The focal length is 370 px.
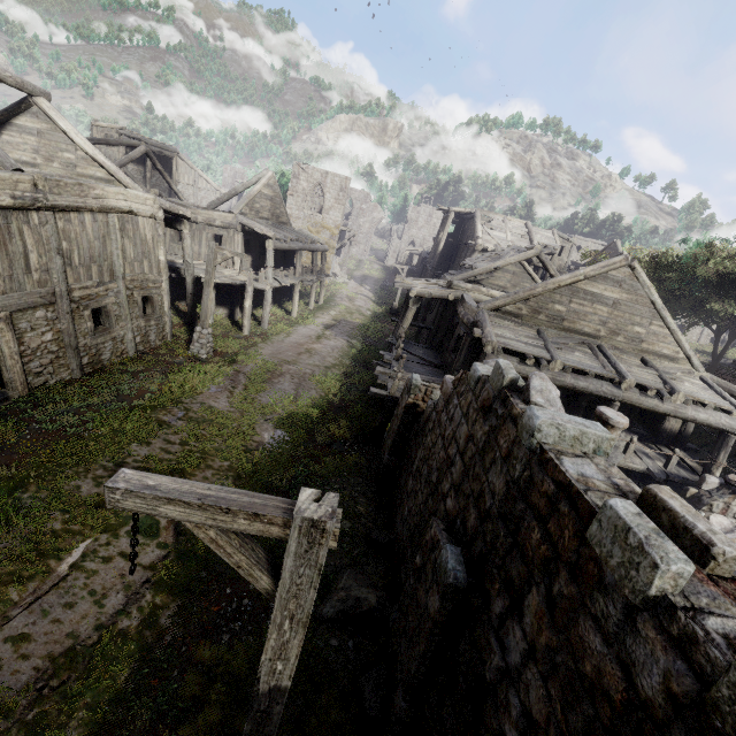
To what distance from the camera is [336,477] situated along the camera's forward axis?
10.6 m

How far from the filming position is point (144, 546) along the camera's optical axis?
22.8ft

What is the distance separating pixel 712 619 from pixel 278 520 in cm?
247

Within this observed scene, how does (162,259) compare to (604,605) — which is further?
(162,259)

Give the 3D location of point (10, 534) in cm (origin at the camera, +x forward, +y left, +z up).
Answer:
(654, 634, -295)

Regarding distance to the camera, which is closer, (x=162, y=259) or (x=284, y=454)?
(x=284, y=454)

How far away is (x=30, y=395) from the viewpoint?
413 inches

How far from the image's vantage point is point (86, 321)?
39.2 ft

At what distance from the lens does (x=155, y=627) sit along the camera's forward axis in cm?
583

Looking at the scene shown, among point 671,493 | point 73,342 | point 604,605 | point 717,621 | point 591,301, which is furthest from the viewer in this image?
point 591,301

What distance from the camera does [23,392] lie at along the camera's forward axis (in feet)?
33.8

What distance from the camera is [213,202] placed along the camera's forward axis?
76.7 feet

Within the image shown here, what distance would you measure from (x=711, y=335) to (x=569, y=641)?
47.9 meters

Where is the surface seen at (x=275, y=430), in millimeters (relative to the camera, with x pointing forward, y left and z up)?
(11719, 2948, -1996)

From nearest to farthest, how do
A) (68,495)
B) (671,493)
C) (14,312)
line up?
(671,493) < (68,495) < (14,312)

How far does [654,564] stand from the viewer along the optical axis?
198cm

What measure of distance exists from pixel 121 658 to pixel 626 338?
16.4 meters

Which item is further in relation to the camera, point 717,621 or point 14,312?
point 14,312

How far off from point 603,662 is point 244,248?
24385 millimetres

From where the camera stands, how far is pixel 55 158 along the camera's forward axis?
13.9 meters

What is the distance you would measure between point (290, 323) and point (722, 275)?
25.5 meters

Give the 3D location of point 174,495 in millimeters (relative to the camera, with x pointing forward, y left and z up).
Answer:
(2455, 1293, -848)

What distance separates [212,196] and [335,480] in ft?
143
